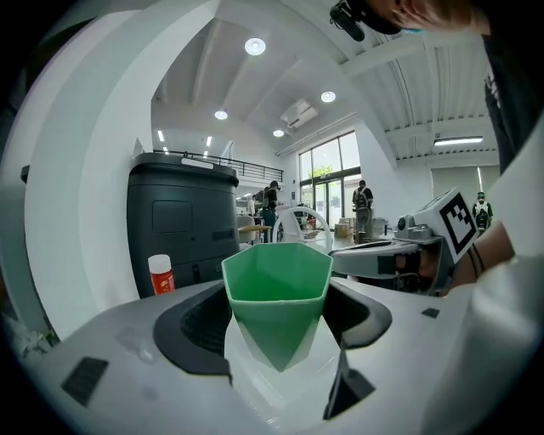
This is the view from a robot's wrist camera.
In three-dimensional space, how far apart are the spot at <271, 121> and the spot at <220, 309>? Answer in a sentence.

My estimate is 6.71 metres.

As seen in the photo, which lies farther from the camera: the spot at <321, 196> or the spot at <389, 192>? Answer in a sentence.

The spot at <321, 196> is the more distant one.

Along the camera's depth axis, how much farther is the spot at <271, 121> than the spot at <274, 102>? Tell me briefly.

1.15 metres more distance.

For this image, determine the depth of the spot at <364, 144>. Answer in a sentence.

Its depth is about 3.72 metres.

